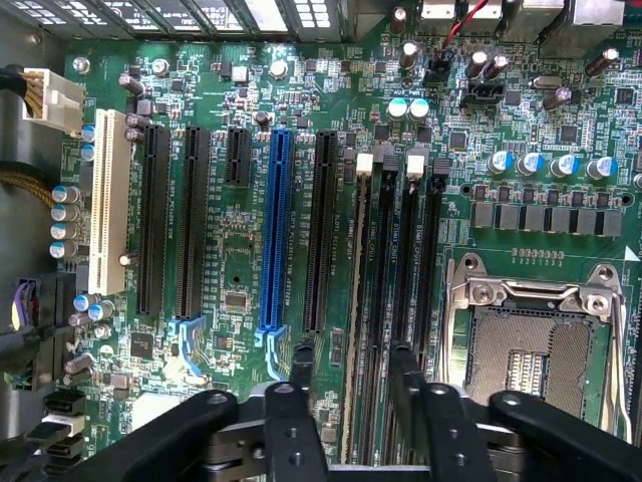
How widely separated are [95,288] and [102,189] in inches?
1.83

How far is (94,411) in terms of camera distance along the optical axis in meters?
0.202

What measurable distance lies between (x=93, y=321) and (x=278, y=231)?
10.9 cm

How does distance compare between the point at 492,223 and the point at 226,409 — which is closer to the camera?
the point at 226,409

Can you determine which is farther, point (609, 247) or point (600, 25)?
point (609, 247)

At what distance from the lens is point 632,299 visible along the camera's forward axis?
0.168m

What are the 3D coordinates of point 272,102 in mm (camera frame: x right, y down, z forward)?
(-22, -67, 185)

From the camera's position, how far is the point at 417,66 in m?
0.176

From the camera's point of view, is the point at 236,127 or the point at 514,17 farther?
the point at 236,127

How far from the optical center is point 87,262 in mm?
198

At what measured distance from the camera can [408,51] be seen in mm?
164

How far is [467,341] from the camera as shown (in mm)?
176

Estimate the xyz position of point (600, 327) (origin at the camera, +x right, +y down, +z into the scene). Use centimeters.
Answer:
(12.2, 3.6, 17.0)

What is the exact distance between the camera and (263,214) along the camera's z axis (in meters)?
0.188

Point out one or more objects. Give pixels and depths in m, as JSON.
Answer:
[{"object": "ram", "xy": [356, 302], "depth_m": 0.180}, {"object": "open silver processor socket", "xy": [532, 351], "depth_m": 0.173}, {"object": "white latch", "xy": [363, 162], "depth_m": 0.162}]

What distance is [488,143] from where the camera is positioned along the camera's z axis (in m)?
0.173

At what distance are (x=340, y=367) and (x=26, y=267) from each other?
159 mm

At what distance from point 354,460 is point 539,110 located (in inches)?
7.00
